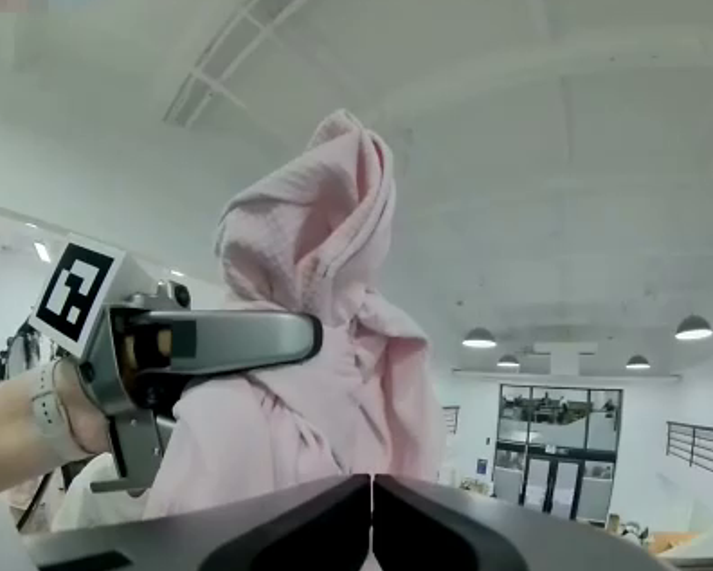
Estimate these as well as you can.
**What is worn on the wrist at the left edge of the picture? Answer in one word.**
Watch

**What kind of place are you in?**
A large indoor space with a high white ceiling.

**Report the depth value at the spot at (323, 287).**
0.14 meters

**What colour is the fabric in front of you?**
The fabric is light pink.

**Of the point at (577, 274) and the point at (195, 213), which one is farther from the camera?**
the point at (577, 274)

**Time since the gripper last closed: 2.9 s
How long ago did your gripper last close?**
2.9 seconds ago

